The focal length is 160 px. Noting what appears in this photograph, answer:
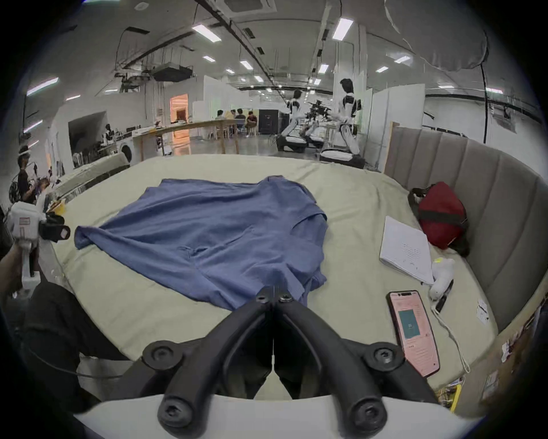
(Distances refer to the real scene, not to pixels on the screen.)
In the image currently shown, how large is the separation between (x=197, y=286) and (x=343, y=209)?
0.426 meters

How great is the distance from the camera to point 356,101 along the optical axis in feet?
5.624

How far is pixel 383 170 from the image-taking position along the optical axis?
946 millimetres

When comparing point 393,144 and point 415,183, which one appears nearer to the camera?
point 415,183

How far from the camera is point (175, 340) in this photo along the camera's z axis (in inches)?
5.95

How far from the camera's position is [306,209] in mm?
395

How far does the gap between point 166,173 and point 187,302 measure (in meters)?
0.792

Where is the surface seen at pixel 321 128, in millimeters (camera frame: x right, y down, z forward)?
(1426, -2750, 4258)

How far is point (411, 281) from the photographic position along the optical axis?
0.769ft

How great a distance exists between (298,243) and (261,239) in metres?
0.072

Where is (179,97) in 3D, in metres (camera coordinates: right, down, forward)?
(-4.330, -5.605, 5.151)

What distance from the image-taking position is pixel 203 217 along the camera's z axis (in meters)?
0.382

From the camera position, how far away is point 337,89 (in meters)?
4.086

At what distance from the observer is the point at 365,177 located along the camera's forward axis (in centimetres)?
78.0

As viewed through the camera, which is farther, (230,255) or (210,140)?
(210,140)

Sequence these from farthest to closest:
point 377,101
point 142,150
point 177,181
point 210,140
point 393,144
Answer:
point 210,140 > point 377,101 > point 142,150 > point 393,144 > point 177,181

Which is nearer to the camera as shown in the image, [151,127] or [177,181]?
[177,181]

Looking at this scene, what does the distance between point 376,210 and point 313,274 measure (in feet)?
1.207

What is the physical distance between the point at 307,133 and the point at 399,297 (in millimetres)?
5192

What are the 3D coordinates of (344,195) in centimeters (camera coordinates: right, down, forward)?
(25.3, -8.6, 54.7)

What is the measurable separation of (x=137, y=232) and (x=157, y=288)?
186mm

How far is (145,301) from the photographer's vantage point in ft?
0.616

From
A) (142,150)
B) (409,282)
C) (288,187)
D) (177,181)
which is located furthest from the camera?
(142,150)
